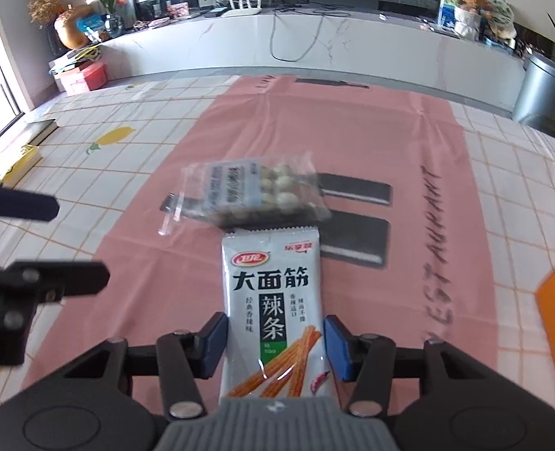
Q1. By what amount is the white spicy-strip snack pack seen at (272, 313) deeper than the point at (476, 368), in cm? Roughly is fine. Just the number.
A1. 8

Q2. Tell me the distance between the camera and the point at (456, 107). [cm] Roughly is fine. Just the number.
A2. 34

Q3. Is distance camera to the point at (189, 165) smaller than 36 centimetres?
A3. yes

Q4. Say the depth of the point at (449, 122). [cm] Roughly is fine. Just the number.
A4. 31

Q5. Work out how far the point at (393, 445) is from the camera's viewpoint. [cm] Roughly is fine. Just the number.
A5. 4

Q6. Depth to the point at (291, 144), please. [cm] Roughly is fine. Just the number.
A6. 28

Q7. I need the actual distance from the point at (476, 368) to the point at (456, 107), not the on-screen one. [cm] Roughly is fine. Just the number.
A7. 38

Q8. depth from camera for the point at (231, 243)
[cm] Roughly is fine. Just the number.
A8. 16

